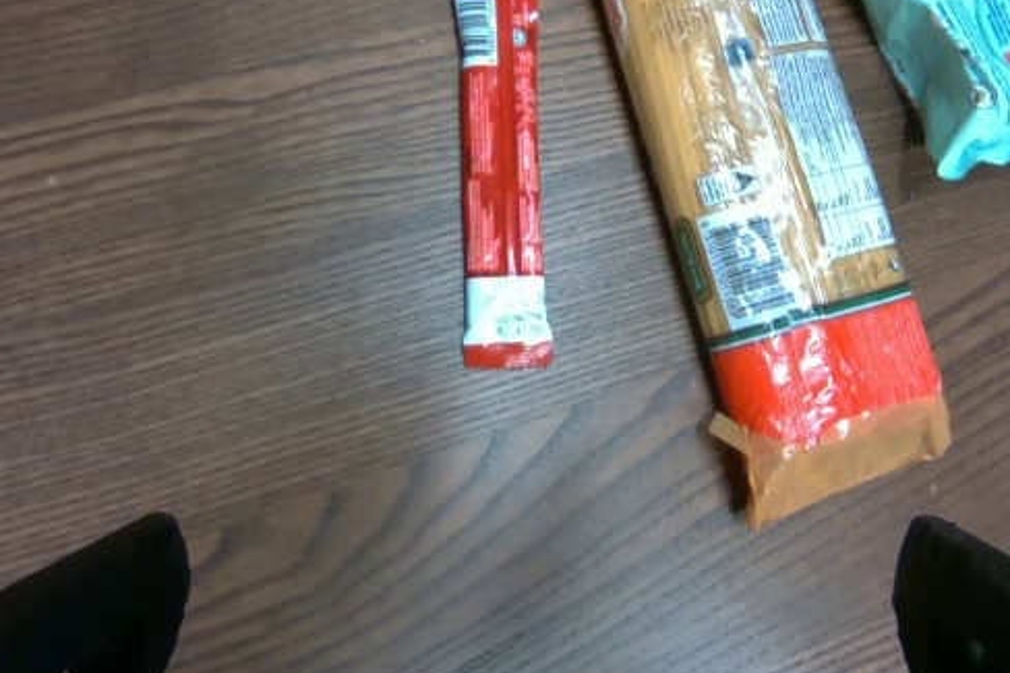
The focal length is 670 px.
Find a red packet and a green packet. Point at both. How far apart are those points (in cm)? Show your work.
Red packet: at (510, 336), depth ≈ 25.0 cm
Green packet: at (959, 30), depth ≈ 26.8 cm
Offset in the image plane ≈ 21.8 cm
Depth offset = 26.8 − 25.0 = 1.8 cm
Distance = √(offset in the image plane² + depth offset²) = √(21.8² + 1.8²) = 21.9 cm
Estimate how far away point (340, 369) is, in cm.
24.6
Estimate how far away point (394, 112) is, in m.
0.260
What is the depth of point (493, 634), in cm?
24.4
